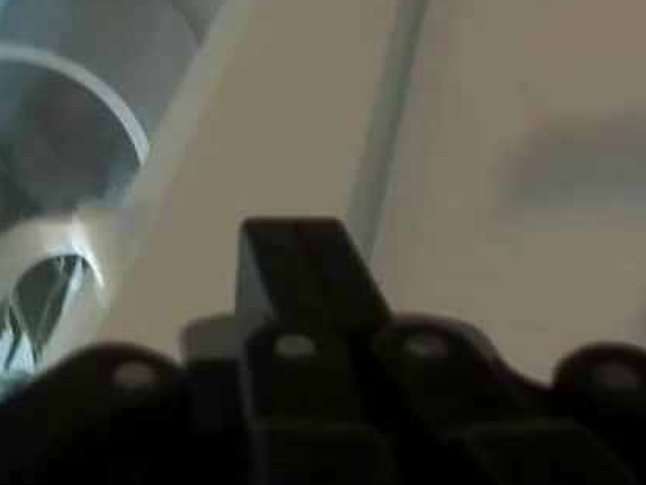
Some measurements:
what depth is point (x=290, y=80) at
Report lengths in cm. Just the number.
51.3
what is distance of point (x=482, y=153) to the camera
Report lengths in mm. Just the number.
465
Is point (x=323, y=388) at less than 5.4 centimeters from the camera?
No
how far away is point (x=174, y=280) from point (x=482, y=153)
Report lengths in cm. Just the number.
13.3
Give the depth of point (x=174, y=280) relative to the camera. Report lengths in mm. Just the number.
413
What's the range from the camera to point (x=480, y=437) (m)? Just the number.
0.110
